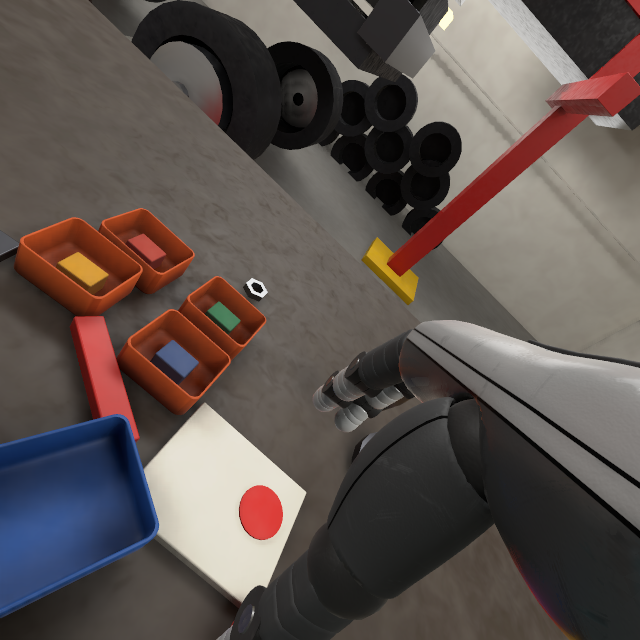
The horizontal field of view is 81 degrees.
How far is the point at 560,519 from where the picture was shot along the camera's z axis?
0.05 metres

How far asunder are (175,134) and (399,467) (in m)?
0.83

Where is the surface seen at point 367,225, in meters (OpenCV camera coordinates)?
(0.507, -1.008, 3.997)

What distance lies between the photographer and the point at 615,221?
480.5 centimetres

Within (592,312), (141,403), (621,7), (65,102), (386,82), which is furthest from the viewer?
(592,312)

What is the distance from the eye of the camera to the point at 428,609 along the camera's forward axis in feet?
1.53

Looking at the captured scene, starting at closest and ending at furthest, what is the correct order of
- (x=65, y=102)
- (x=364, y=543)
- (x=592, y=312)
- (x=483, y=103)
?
(x=364, y=543) < (x=65, y=102) < (x=483, y=103) < (x=592, y=312)

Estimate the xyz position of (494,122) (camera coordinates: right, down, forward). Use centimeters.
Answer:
(218.5, -247.3, 469.4)

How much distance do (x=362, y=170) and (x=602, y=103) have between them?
3.01m

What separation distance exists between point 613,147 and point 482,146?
1455mm

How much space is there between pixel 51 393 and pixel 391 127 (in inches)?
177.58

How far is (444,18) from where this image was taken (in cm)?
239.5

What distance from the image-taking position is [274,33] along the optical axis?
4.96 meters

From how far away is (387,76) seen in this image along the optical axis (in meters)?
2.48

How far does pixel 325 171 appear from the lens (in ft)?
13.63

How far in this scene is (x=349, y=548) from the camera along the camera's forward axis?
85 millimetres

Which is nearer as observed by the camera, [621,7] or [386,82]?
[621,7]

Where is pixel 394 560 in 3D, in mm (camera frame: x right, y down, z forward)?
(16, 51, 80)

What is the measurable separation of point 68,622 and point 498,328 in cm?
525.8

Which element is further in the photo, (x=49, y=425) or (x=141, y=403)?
(x=141, y=403)

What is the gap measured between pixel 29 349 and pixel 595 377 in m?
0.43

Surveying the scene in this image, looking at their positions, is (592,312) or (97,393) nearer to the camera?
(97,393)

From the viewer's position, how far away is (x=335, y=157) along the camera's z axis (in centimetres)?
461.8
